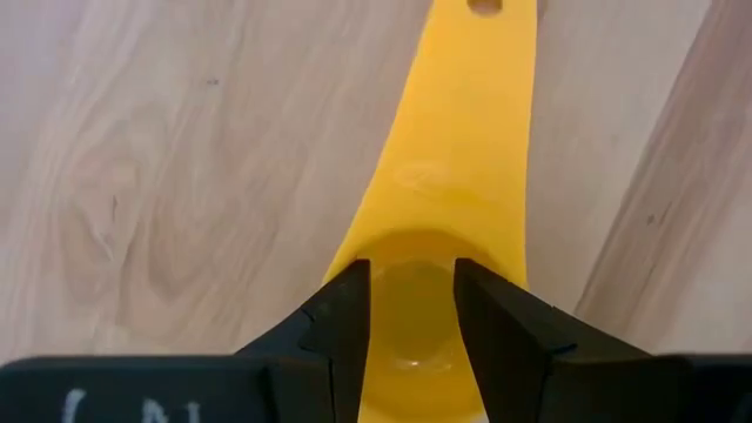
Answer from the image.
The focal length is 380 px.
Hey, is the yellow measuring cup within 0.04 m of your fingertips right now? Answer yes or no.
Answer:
Yes.
